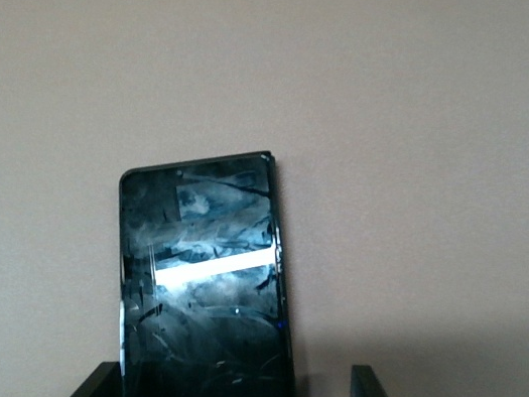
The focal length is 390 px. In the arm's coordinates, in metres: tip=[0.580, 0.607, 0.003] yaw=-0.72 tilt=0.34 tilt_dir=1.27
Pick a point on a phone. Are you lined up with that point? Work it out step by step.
Phone: pixel (208, 371)
Where the gripper would land: (239, 374)
Offset right in the image ≈ -0.010 m
Offset up in the image ≈ 0.003 m
Image right, in the arm's axes = (cos(yaw), sin(yaw)) = (cos(-0.72), sin(-0.72)) = (0.752, -0.659)
Image up, in the arm's axes = (-sin(yaw), cos(yaw)) = (0.659, 0.752)
Move = offset right * image right + offset up * image up = -0.010 * (0.752, -0.659) + 0.003 * (0.659, 0.752) = (-0.006, 0.009) m
New position = tip + move = (0.580, 0.607) + (-0.006, 0.009) = (0.574, 0.616) m
Length of the move = sqrt((-0.006)^2 + 0.009^2) = 0.011 m
Lined up (within 0.02 m)? 0.011 < 0.02, so yes
